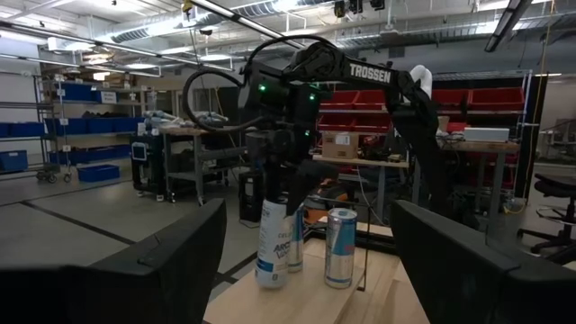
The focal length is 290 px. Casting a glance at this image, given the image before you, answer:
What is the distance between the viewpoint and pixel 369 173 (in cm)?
338.4

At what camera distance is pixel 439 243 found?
8.3 centimetres

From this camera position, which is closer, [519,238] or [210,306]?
[210,306]

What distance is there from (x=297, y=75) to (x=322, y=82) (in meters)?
0.050

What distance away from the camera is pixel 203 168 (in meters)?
3.802

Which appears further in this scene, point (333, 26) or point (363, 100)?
point (333, 26)

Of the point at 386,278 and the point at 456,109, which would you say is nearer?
the point at 386,278

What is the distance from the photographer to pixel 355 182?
3457mm

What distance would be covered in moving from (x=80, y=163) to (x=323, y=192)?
4344 mm

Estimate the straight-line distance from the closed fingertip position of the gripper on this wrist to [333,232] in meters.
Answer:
0.422

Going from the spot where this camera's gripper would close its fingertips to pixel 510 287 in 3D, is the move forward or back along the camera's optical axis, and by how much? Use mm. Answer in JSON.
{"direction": "back", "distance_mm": 48}

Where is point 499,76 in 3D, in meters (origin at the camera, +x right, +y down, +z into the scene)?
(2.597, -1.102, 3.577)

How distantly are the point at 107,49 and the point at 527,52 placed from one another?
23.397ft

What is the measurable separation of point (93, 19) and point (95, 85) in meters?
1.171

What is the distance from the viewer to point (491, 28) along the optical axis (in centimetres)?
419.8

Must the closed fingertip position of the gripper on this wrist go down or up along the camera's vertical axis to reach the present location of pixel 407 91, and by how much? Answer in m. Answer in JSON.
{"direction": "up", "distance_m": 0.158}

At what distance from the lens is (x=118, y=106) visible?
517.4cm

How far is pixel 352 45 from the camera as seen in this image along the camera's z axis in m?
5.250

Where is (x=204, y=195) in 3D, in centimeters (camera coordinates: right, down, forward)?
(-118.5, 43.1, 405.6)

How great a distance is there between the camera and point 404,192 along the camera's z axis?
11.235 feet

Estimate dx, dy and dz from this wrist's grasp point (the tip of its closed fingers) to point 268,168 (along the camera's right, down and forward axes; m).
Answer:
(-0.044, -0.013, 0.362)

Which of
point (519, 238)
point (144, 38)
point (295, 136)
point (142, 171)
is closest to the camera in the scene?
point (295, 136)

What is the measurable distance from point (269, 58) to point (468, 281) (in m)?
5.393

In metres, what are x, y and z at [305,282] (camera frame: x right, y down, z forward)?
(0.029, 0.220, 0.544)

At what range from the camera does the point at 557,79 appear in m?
4.262

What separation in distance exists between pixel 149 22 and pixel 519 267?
5632 millimetres

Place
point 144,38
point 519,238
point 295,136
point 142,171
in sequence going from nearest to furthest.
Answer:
point 295,136 < point 519,238 < point 142,171 < point 144,38
